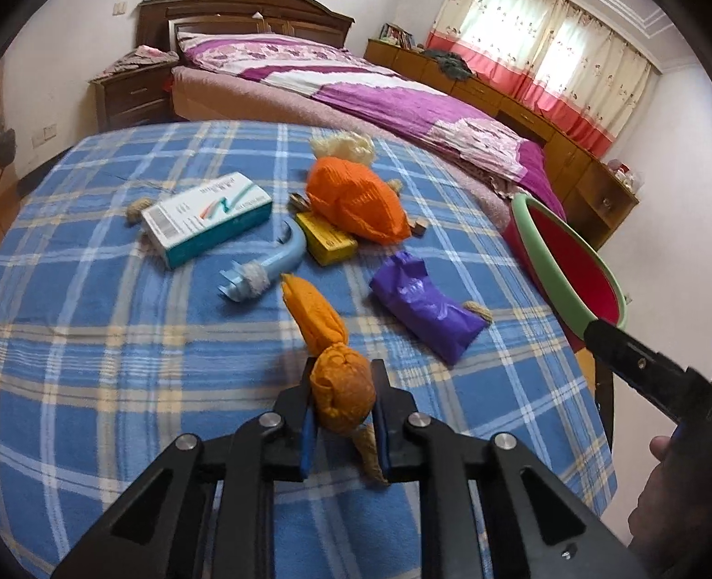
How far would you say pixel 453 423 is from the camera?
14.8 centimetres

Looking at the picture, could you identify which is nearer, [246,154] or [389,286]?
[389,286]

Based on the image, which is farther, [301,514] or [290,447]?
[301,514]

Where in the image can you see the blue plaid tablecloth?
(100, 335)

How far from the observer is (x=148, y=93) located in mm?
914

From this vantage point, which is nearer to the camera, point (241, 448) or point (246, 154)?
point (241, 448)

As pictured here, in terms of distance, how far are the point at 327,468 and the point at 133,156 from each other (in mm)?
348

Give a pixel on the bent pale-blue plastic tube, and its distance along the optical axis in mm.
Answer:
(270, 262), 160 mm

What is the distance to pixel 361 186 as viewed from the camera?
185 millimetres

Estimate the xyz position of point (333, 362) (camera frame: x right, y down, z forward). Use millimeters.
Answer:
(-8, 26, 96)

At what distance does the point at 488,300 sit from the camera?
228mm

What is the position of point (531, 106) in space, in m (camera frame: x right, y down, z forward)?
(1.941, -2.015, 2.146)

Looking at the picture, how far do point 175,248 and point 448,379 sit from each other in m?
0.190

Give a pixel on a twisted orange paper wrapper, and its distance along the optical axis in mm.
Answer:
(327, 353), 101 mm

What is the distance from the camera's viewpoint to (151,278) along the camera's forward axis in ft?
0.474

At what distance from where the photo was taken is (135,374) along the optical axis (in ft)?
0.353

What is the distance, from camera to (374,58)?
250.3 centimetres

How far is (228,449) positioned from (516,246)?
13.33 inches

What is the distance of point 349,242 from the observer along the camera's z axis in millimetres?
192
